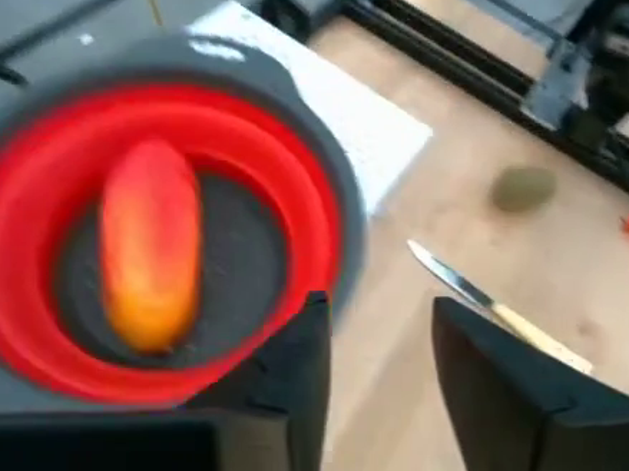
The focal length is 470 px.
<question>What's the depth of the spot at pixel column 331, row 113 in this frame?
(A) 38.3 centimeters
(B) 74.3 centimeters</question>
<answer>A</answer>
<question>Guess how far the spot at pixel column 192, row 271 is from the lens.
(A) 25.2 centimeters
(B) 53.2 centimeters
(C) 236.9 centimeters
(D) 112.3 centimeters</question>
<answer>A</answer>
<question>Could you check which is nearer to the camera, the spot at pixel column 235, row 50 or the spot at pixel column 12, row 259?
(A) the spot at pixel column 235, row 50
(B) the spot at pixel column 12, row 259</question>
<answer>B</answer>
